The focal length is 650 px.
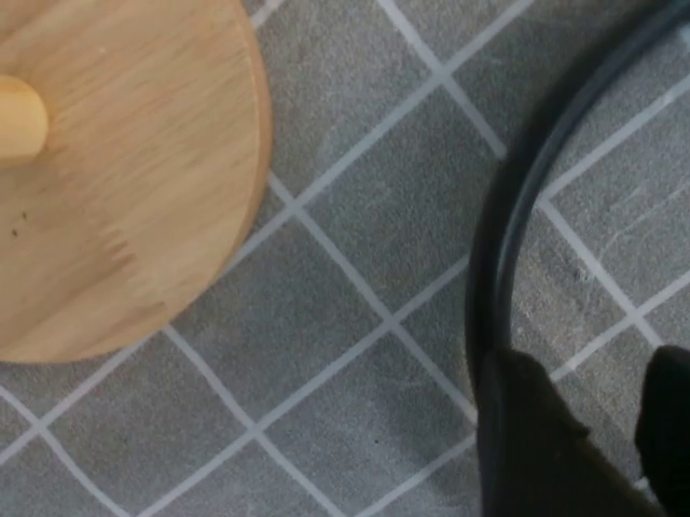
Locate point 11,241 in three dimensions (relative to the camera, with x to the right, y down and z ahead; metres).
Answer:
(-0.100, -0.007, 0.197)

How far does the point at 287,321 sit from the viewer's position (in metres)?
0.210

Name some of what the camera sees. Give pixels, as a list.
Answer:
- headband [495, 270]

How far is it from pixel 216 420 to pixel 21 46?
127 millimetres

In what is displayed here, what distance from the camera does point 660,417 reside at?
10.7 cm

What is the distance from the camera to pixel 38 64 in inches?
7.33

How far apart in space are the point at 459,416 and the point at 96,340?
0.372 feet

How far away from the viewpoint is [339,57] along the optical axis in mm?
195

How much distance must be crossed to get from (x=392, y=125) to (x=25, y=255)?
11.6 centimetres

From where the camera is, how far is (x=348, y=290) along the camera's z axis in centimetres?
20.6

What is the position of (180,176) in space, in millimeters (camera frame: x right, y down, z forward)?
(-48, -26, 189)

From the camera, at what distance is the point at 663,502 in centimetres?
10.7

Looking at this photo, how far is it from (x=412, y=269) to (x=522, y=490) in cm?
12.7

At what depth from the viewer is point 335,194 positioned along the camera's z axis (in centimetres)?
20.2

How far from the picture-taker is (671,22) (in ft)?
0.534
